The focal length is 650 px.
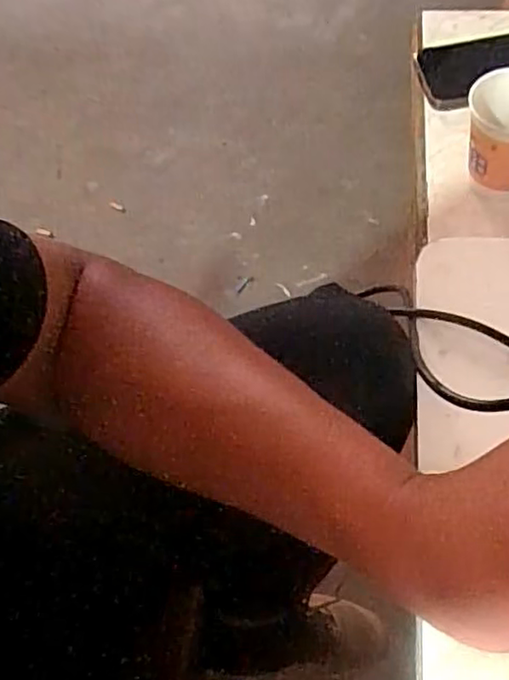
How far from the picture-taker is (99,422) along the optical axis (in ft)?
1.16

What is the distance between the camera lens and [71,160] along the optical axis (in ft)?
5.32

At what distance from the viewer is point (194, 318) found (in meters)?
0.35

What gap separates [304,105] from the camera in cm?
160.8

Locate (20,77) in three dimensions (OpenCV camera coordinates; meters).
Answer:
(-0.575, -0.650, 1.777)

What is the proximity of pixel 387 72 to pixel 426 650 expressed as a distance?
5.382ft

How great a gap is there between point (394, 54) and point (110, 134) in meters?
0.73

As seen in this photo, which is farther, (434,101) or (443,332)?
(434,101)

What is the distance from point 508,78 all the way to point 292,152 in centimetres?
107.3

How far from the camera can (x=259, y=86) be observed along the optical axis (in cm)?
170.7

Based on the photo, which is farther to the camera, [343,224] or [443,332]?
[343,224]

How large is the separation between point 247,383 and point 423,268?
204 mm

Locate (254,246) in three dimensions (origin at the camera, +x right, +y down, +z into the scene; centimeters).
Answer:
(0.7, -19.4, 141.6)

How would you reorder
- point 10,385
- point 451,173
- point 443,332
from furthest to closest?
1. point 451,173
2. point 443,332
3. point 10,385

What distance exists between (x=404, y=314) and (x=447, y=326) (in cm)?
3.0

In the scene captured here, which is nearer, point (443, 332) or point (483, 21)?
point (443, 332)

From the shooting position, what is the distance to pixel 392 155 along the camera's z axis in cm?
140.9

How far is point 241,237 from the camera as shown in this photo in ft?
4.67

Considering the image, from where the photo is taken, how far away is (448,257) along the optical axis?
0.45 m

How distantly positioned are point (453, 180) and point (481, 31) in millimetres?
189

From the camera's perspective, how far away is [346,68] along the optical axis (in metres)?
1.75

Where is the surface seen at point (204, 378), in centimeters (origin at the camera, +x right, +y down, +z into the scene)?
(-2.2, 1.9, 30.7)

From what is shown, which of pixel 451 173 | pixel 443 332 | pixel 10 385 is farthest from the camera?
pixel 451 173
